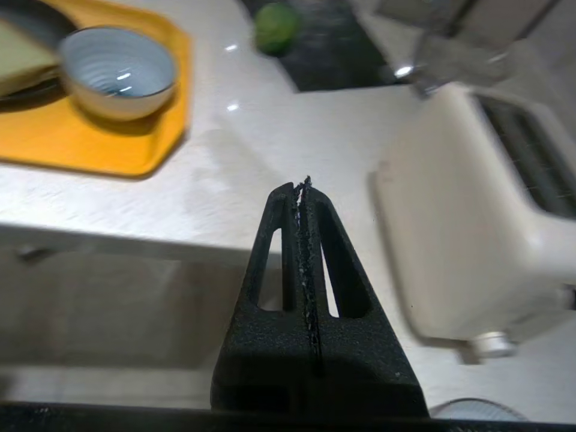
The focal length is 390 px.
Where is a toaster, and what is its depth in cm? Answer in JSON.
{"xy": [512, 236], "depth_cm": 28.5}
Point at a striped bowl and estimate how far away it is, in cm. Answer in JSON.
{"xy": [117, 66], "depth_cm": 44.0}
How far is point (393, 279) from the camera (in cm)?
42.7
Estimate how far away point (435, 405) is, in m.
0.358
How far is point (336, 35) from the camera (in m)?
0.698
